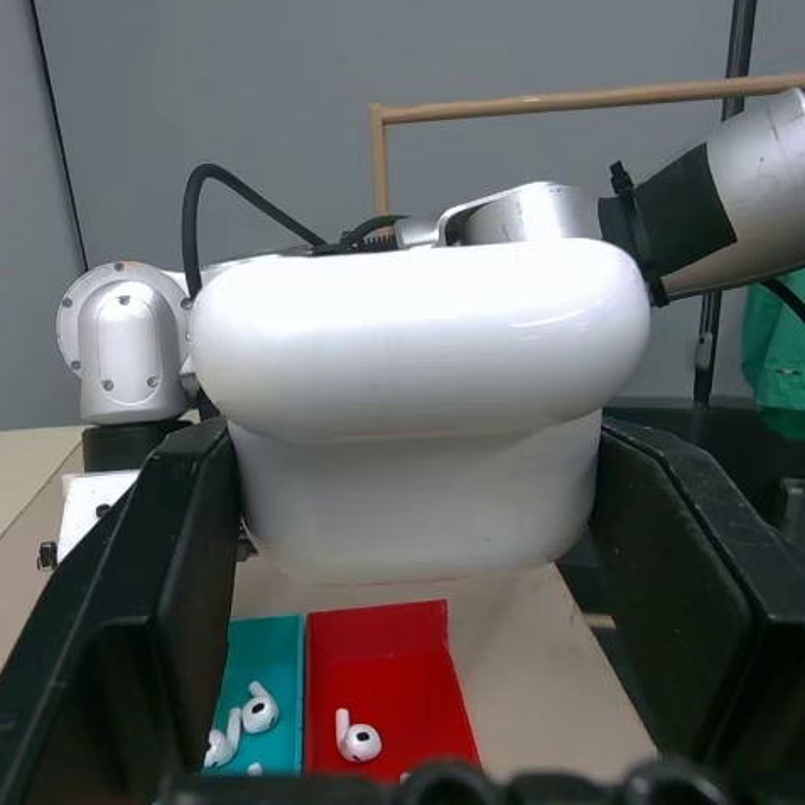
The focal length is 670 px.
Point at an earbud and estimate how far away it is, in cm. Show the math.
Pixel: (358, 741)
Edges: (336, 735), (378, 735)
Size in the image = 378 - 336 = 42 px
Real size ≈ 1.9 cm
Depth = focal length * real size / size in the image = 670 * 1.9 / 42 = 30.3 cm
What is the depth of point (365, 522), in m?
0.090
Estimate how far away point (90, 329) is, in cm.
28.4
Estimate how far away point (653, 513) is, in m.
0.075
